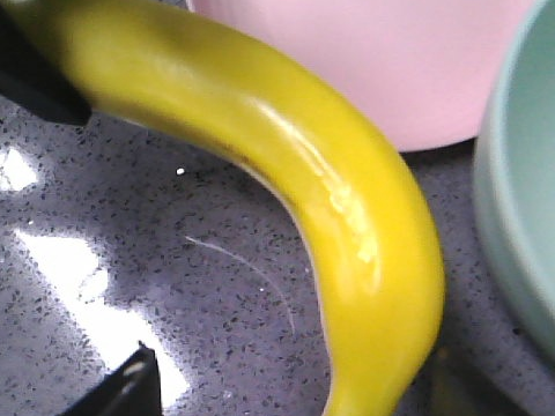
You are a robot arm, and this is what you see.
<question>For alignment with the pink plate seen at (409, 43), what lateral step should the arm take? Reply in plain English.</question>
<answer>The sideways correction needed to align the end effector with the pink plate seen at (409, 43) is 59 millimetres to the right.</answer>
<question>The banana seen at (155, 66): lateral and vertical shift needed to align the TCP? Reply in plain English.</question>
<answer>In the plane perpendicular to the gripper's axis, the tool must move to align with the banana seen at (155, 66) by 41 millimetres to the left and 59 millimetres up.</answer>
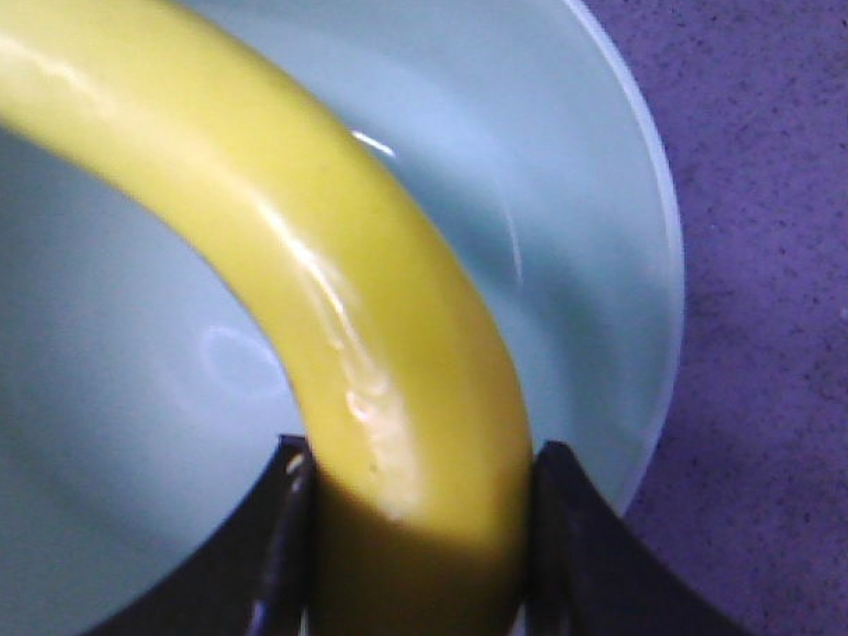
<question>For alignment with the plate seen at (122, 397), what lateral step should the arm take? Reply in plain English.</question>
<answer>The sideways correction needed to align the end effector with the plate seen at (122, 397) is 85 millimetres to the left.</answer>
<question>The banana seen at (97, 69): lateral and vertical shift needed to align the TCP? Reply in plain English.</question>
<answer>In the plane perpendicular to the gripper's axis, the tool must move to align with the banana seen at (97, 69) by 40 millimetres to the left and 68 millimetres up.</answer>
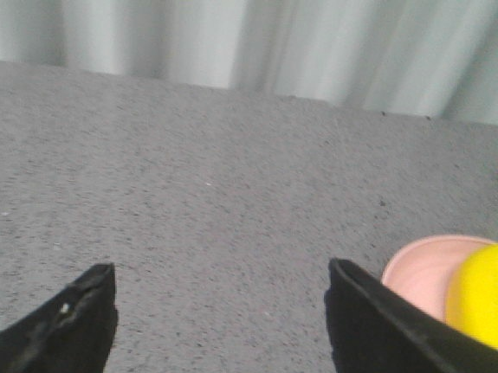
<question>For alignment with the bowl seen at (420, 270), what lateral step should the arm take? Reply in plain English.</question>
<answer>The sideways correction needed to align the end effector with the bowl seen at (420, 270) is 169 millimetres to the right.</answer>
